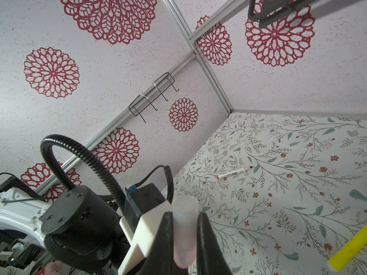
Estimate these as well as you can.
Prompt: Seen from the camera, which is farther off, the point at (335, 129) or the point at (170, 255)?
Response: The point at (335, 129)

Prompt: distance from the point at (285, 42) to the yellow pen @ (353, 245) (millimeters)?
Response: 490 mm

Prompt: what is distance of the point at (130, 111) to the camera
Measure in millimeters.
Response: 688 mm

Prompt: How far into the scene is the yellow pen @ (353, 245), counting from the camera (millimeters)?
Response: 265 mm

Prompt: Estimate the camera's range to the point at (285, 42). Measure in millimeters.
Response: 461 mm

